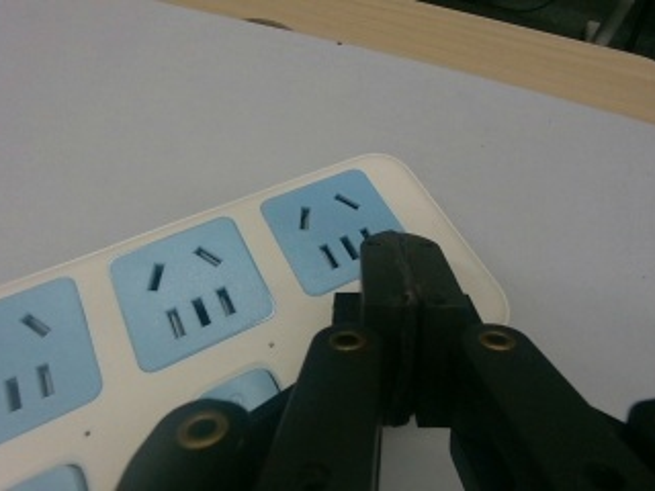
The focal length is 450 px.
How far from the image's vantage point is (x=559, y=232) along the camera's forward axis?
16.5 centimetres

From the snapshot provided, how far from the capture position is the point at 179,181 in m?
0.174

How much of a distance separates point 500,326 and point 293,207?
2.87 inches

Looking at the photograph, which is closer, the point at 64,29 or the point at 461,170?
the point at 461,170

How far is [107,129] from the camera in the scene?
0.615 feet

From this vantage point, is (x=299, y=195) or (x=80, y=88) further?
(x=80, y=88)

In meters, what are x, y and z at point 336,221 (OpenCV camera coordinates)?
(0.003, -0.007, 0.127)

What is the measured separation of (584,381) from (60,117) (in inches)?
8.69

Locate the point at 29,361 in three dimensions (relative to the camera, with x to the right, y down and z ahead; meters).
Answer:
(-0.067, 0.026, 0.104)

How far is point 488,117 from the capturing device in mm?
198

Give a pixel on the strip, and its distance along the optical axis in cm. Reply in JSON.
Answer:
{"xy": [127, 328], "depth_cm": 10.9}

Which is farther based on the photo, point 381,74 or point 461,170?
point 381,74

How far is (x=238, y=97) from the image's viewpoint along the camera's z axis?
0.659 ft

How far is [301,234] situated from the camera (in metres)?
0.124

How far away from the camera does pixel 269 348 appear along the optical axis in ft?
0.351

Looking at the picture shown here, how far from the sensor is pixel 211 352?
0.106m

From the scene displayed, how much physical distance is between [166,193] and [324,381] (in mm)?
128

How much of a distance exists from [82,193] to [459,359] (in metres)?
0.154
